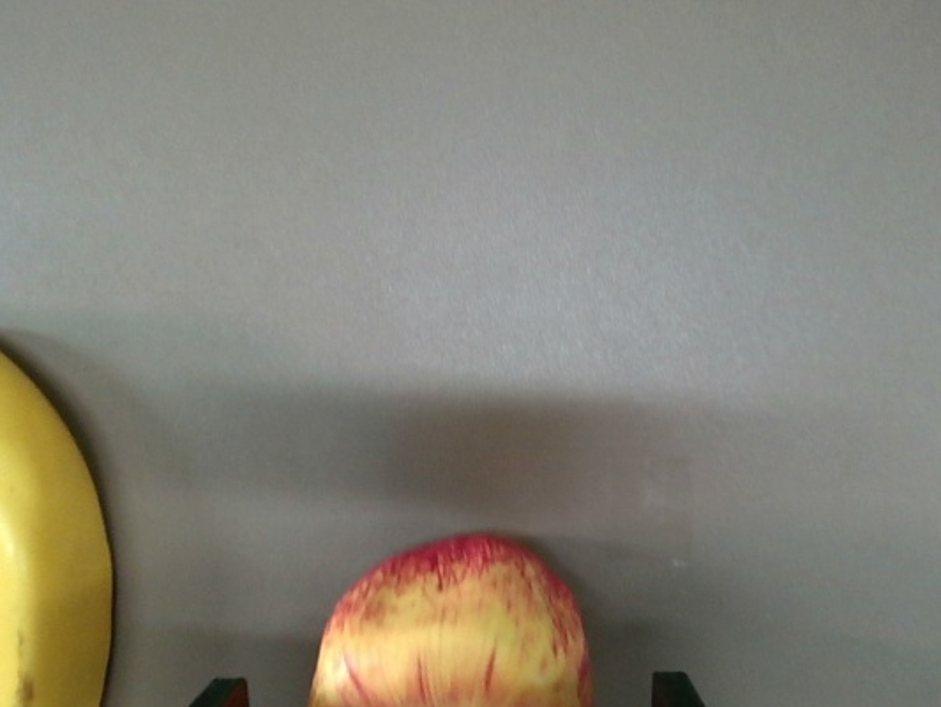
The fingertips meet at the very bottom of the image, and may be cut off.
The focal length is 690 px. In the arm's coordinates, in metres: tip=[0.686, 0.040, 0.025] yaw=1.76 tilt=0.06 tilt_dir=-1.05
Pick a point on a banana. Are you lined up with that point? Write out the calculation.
Banana: pixel (7, 584)
Where the gripper would land: (455, 690)
Offset right in the image ≈ -0.110 m
Offset up in the image ≈ 0.027 m
Image right, in the arm's axes = (cos(yaw), sin(yaw)) = (cos(1.76), sin(1.76)) = (-0.188, 0.982)
Image up, in the arm's axes = (-sin(yaw), cos(yaw)) = (-0.982, -0.188)
Move = offset right × image right + offset up × image up = -0.110 × (-0.188, 0.982) + 0.027 × (-0.982, -0.188) = (-0.006, -0.113) m
Goal = tip + move = (0.686, 0.040) + (-0.006, -0.113) = (0.680, -0.073) m
Length of the move = √((-0.006)² + (-0.113)²) = 0.113 m
Lined up (within 0.02 m)? 0.113 ≥ 0.02, so no
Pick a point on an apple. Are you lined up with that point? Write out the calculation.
Apple: pixel (452, 690)
Where the gripper would land: (455, 690)
Offset right in the image ≈ 0.004 m
Offset up in the image ≈ 0.015 m
Image right, in the arm's axes = (cos(yaw), sin(yaw)) = (cos(1.76), sin(1.76)) = (-0.188, 0.982)
Image up, in the arm's axes = (-sin(yaw), cos(yaw)) = (-0.982, -0.188)
Move = offset right × image right + offset up × image up = 0.004 × (-0.188, 0.982) + 0.015 × (-0.982, -0.188) = (-0.015, 0.001) m
Goal = tip + move = (0.686, 0.040) + (-0.015, 0.001) = (0.671, 0.041) m
Length of the move = √((-0.015)² + 0.001²) = 0.015 m
Lined up (within 0.02 m)? 0.015 < 0.02, so yes
